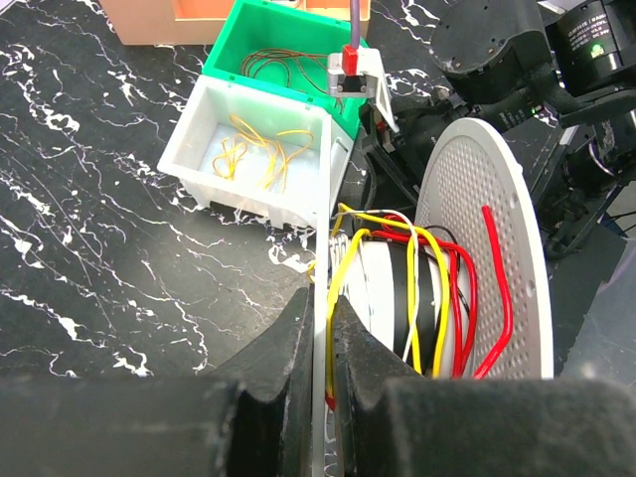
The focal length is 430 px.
Question: If the perforated flange were pushed a little toward the right edge of the frame, would it get farther from the centre? Format: JSON
Answer: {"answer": "yes"}

Question: Which way does the perforated flange travel if it's shoved inward, toward the photo's middle, right or left? Format: JSON
Answer: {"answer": "left"}

